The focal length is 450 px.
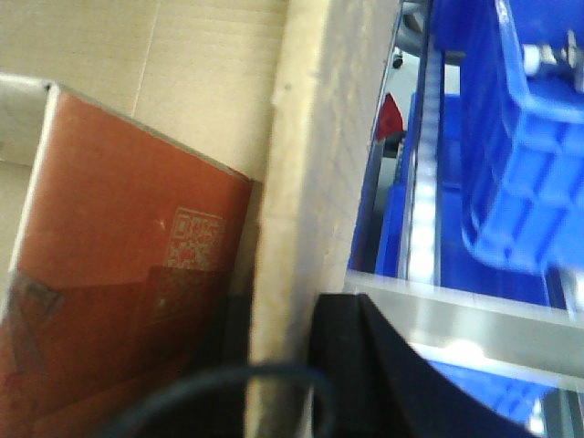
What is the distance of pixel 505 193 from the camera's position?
386mm

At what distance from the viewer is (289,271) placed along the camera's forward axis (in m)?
0.08

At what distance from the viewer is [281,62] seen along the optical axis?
0.08 meters

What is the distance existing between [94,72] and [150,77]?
39 mm

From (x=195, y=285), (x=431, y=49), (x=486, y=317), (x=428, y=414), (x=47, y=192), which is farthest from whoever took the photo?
(x=431, y=49)

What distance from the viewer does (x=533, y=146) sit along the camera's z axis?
1.135ft

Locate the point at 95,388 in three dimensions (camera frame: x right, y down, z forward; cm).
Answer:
(-5.1, 4.8, 11.8)

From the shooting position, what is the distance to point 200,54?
0.956ft

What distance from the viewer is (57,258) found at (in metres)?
0.09

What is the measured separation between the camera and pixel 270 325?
0.248ft

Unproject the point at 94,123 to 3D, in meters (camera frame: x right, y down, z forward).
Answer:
(-0.043, -0.018, 0.098)

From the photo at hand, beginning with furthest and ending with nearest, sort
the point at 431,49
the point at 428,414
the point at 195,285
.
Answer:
1. the point at 431,49
2. the point at 195,285
3. the point at 428,414

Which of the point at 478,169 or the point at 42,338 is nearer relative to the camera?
the point at 42,338

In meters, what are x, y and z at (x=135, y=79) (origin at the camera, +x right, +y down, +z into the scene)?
(-0.103, -0.082, 0.297)

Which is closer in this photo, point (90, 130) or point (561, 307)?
point (90, 130)

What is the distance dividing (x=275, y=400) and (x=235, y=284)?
146 millimetres

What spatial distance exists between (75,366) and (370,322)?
7.0 cm

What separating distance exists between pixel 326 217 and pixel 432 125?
1.797 ft

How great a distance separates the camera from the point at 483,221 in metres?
0.42

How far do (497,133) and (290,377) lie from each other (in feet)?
1.23

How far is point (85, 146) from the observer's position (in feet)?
0.32

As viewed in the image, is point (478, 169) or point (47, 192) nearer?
point (47, 192)

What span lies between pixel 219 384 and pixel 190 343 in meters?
0.10
